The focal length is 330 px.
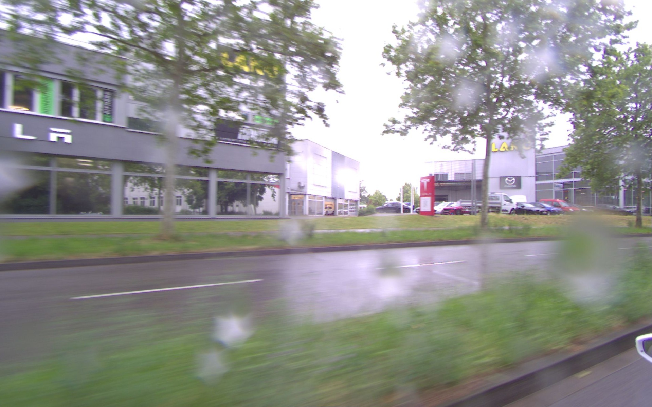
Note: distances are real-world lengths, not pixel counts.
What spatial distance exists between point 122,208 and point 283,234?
1150cm

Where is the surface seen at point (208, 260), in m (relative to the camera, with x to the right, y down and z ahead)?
(-3.20, 1.40, 8.92)

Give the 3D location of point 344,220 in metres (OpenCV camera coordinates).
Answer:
(1.03, 0.89, 21.73)

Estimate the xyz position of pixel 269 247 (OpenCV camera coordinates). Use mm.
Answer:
(-1792, 1220, 10153)

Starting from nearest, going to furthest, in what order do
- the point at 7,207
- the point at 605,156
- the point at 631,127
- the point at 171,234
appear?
1. the point at 171,234
2. the point at 7,207
3. the point at 631,127
4. the point at 605,156

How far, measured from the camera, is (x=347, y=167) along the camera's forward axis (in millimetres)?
63033

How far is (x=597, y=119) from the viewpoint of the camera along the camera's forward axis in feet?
74.7

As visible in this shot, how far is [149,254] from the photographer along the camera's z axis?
8468 millimetres

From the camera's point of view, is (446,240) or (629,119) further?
(629,119)

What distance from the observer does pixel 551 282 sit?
5.17 m

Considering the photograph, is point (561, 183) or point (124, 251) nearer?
point (124, 251)

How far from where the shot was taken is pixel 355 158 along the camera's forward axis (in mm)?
66280

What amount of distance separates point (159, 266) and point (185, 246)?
2.94 ft

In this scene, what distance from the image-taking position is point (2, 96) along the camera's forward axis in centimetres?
1522

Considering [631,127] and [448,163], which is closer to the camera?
[631,127]

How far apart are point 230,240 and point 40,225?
31.1 ft

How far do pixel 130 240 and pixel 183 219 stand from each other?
10.1m

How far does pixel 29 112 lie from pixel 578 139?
36.9 metres

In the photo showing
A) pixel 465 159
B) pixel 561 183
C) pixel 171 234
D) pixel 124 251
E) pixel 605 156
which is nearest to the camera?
pixel 124 251

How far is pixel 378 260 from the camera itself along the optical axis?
9014mm

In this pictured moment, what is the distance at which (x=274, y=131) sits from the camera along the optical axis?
562 inches

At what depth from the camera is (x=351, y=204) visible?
65.5 meters

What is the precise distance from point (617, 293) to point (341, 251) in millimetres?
7519
